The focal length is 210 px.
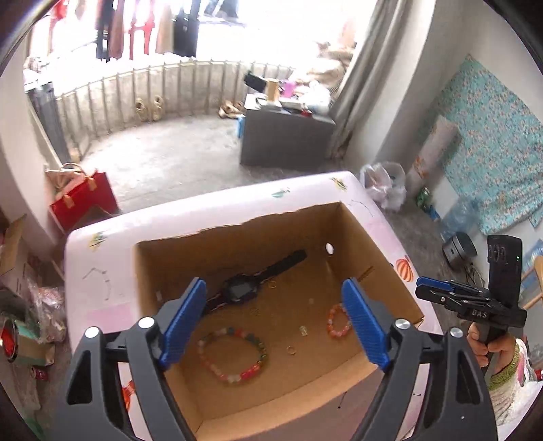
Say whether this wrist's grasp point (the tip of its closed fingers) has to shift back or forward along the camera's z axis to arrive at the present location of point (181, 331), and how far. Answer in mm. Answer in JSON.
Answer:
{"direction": "back", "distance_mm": 48}

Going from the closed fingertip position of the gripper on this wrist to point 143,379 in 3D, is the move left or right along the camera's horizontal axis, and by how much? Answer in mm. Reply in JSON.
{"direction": "left", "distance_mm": 43}

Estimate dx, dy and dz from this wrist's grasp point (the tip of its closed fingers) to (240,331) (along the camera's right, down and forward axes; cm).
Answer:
(-4.4, 11.0, 13.4)

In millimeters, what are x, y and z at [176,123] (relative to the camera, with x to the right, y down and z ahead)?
(-876, -963, 1600)

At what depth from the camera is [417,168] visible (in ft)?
4.377

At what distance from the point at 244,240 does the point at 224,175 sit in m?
1.070

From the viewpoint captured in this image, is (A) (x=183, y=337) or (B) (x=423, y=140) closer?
(A) (x=183, y=337)

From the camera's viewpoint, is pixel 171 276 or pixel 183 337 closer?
pixel 183 337

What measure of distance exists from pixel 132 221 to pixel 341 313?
0.418m

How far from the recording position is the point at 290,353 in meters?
0.257

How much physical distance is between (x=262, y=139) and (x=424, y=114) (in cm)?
135.6

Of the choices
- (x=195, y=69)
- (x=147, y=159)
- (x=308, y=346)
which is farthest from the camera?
(x=195, y=69)

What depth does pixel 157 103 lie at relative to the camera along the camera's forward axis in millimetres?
1456

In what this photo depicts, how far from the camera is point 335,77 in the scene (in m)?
1.260

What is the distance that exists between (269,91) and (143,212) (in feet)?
3.892

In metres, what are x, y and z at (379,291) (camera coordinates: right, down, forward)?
(0.156, 0.091, 0.262)

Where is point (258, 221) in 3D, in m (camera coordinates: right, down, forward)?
(-0.016, -0.008, 0.265)

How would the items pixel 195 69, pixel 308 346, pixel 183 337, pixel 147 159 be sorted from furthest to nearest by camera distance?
pixel 195 69 → pixel 147 159 → pixel 308 346 → pixel 183 337

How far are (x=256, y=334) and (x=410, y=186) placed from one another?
5.680ft

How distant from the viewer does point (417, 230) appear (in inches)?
49.69

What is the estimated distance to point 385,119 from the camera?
1.165 meters

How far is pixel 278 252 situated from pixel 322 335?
0.500ft

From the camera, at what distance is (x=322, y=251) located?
376 mm

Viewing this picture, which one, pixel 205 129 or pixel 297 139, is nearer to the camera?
pixel 297 139

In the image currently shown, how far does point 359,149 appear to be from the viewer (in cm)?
145.8

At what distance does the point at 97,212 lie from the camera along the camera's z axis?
77.9 cm

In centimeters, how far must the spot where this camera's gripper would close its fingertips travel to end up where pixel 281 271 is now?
21.1
